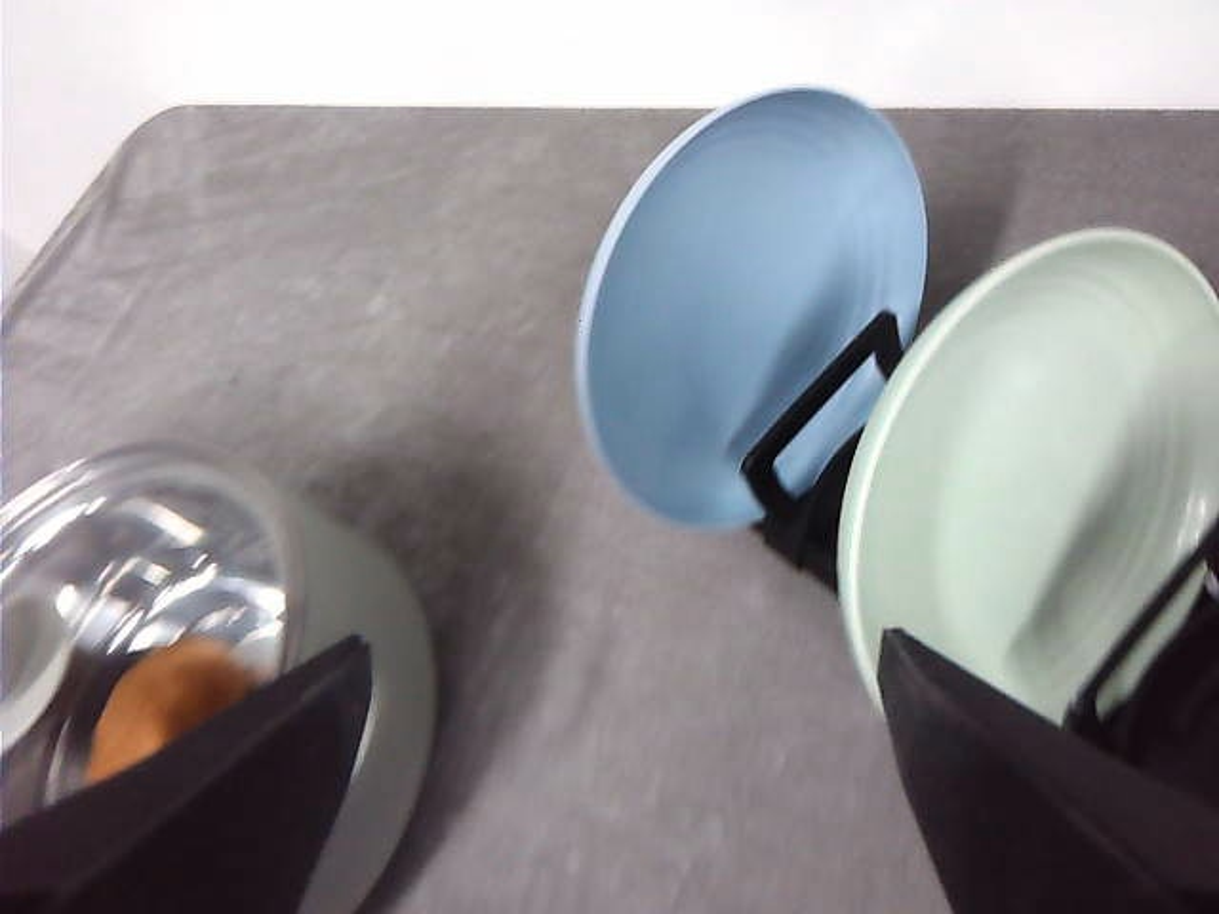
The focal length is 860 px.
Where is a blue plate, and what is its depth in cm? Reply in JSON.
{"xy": [772, 229], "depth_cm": 39.2}
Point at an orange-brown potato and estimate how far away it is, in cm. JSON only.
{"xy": [187, 680], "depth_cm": 41.7}
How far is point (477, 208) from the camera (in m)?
0.67
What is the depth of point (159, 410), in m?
0.67
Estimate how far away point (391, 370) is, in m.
0.61
